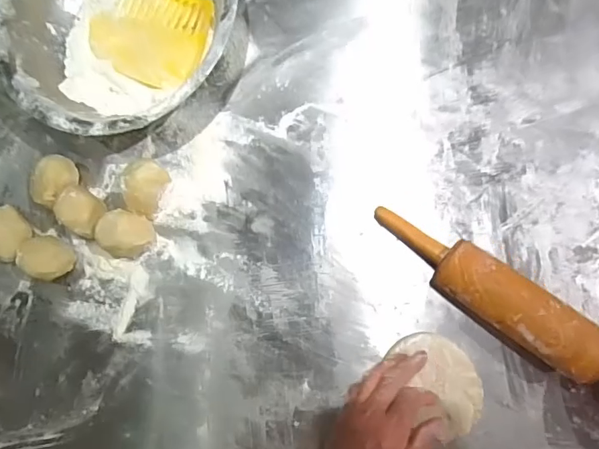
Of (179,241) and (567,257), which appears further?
(179,241)

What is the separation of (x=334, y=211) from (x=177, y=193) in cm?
18.6

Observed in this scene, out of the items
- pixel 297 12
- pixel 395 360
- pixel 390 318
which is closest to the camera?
pixel 395 360

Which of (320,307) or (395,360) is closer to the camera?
(395,360)

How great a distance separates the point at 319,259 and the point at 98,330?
0.274 meters

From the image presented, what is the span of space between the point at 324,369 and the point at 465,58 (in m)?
0.376

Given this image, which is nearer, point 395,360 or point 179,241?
point 395,360

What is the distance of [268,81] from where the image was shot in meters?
0.582

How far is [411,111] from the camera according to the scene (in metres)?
0.562

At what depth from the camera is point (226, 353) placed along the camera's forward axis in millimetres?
538

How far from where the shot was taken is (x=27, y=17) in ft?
1.912

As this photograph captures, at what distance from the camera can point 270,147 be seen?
572mm

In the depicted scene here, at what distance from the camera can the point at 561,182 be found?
1.713ft

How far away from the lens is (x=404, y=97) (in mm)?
566

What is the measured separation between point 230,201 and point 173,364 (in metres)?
0.197

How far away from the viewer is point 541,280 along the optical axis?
20.10 inches

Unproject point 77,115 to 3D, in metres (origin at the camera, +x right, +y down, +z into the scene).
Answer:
(-0.240, -0.116, 0.539)

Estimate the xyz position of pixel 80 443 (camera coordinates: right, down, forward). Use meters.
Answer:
(-0.256, 0.257, 0.550)

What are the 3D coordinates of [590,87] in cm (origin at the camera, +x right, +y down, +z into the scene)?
(30.7, -14.2, 53.2)

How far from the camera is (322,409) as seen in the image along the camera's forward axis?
518 millimetres

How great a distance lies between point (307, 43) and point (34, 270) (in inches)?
15.75

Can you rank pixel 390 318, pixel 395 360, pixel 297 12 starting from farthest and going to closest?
pixel 297 12
pixel 390 318
pixel 395 360

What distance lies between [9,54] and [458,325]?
0.573m
